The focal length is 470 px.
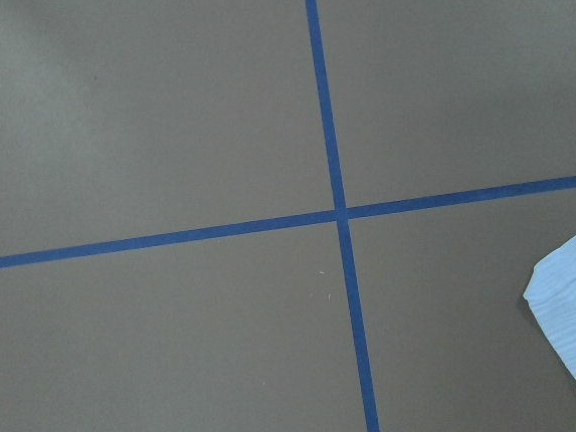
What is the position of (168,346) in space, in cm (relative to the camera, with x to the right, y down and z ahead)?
(-10.3, 11.2, 40.2)

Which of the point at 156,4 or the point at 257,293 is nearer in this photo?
the point at 257,293

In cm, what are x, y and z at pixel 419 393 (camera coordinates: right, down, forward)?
(10.7, 14.4, 38.5)

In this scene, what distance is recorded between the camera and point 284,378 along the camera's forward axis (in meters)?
0.393

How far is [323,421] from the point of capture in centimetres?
38.8

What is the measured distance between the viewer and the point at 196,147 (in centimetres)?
42.1

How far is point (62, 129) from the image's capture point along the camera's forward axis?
0.431 metres

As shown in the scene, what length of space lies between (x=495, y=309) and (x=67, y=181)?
38.9 cm

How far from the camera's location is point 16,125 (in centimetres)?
43.4

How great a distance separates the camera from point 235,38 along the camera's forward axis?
430mm

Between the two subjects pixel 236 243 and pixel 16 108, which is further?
pixel 16 108

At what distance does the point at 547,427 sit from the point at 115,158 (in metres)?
0.428

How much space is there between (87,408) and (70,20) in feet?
1.180

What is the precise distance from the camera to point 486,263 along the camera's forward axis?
393 millimetres

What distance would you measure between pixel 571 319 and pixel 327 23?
326 millimetres

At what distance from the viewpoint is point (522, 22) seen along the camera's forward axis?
1.360 feet

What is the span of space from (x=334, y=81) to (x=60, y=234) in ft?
0.929

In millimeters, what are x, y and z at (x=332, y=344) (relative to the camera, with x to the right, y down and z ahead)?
(37, 107, 394)

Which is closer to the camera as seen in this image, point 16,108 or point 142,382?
point 142,382

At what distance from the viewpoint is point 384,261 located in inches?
15.69

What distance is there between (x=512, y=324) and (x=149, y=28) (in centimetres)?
41.4
